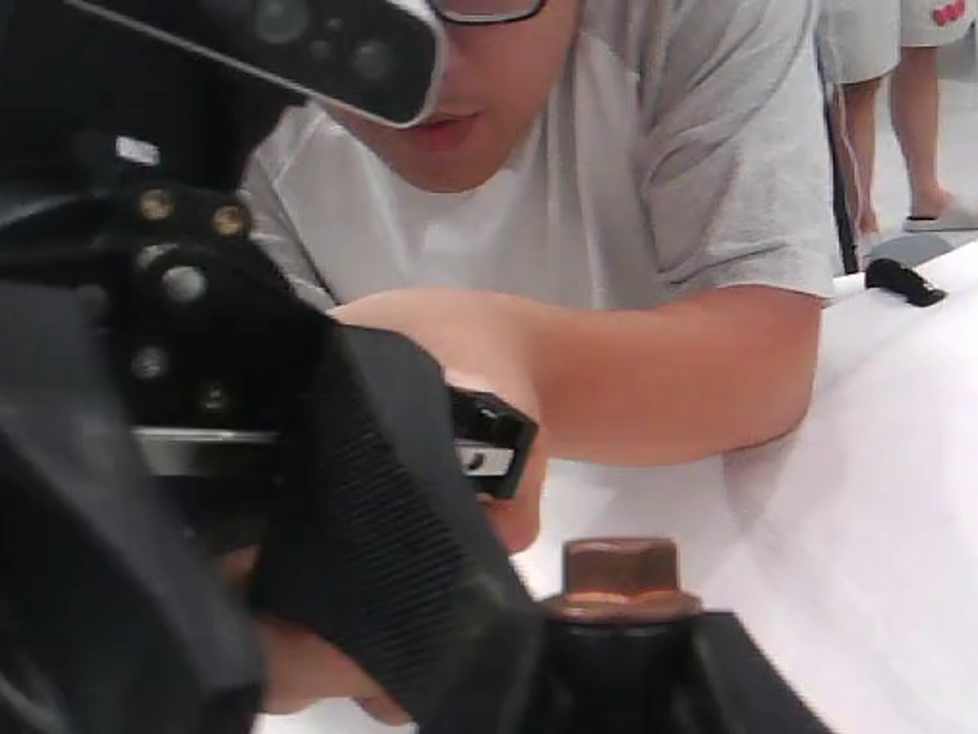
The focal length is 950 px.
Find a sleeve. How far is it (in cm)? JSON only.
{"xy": [735, 165], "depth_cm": 53.0}
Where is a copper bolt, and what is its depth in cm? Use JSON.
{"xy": [623, 580], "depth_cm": 11.4}
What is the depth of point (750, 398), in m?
0.506
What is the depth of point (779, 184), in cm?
53.1
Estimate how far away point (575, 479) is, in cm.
61.6
